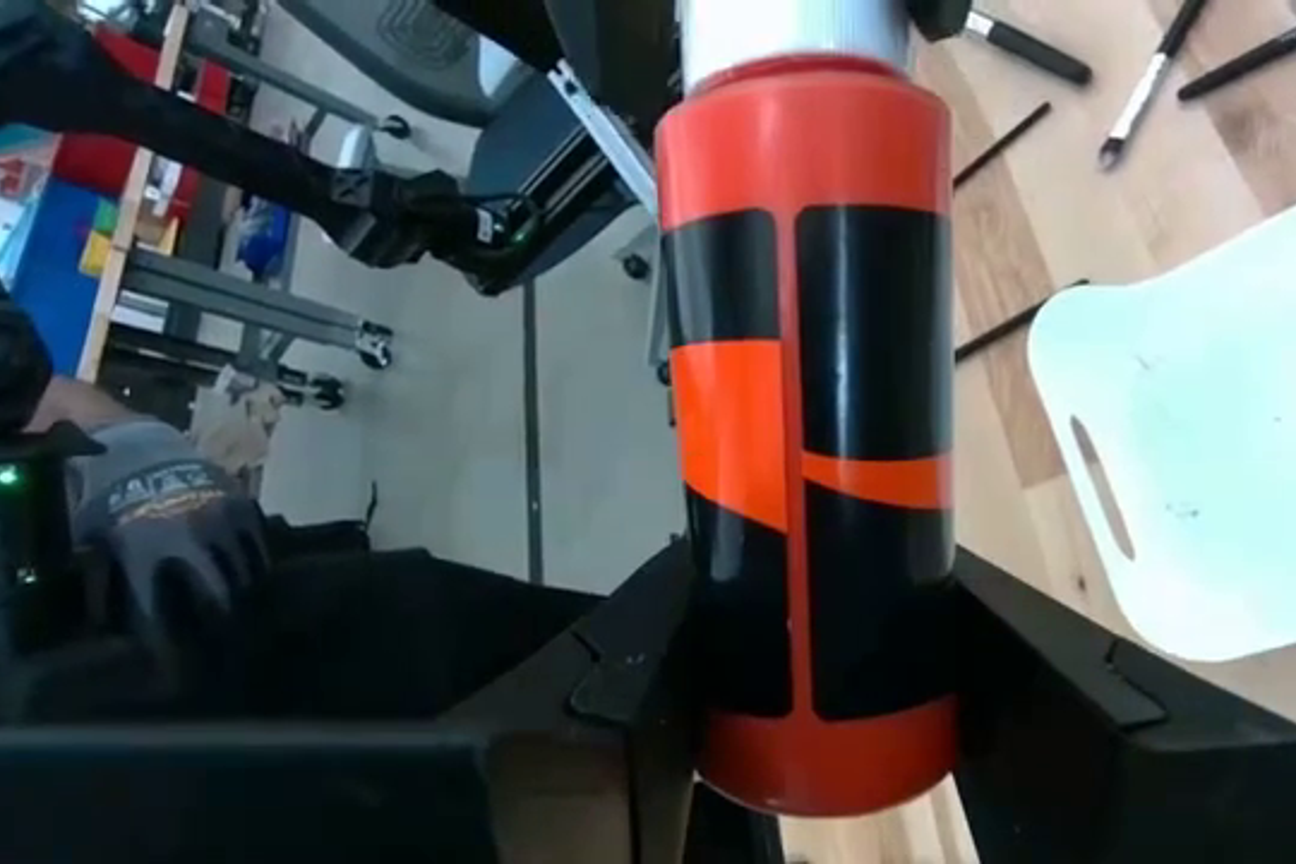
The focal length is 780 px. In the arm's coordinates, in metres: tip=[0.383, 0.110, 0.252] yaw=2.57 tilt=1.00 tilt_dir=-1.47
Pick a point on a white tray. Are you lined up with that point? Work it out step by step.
White tray: at (1280, 382)
Going straight down, the gripper lands at: (1272, 665)
Offset right in the picture ≈ 0.025 m
Offset up in the picture ≈ 0.105 m
Picture right, in the arm's axes = (cos(yaw), sin(yaw)) = (cos(2.57), sin(2.57)) = (-0.841, 0.541)
Picture up, in the arm's axes = (-sin(yaw), cos(yaw)) = (-0.541, -0.841)
Move = offset right · picture right + offset up · picture up = 0.025 · (-0.841, 0.541) + 0.105 · (-0.541, -0.841) = (-0.078, -0.075) m
Target = tip + move = (0.383, 0.110) + (-0.078, -0.075) = (0.305, 0.035) m
Length of the move = √((-0.078)² + (-0.075)²) = 0.108 m
Lined up (within 0.02 m)? 0.108 ≥ 0.02, so no
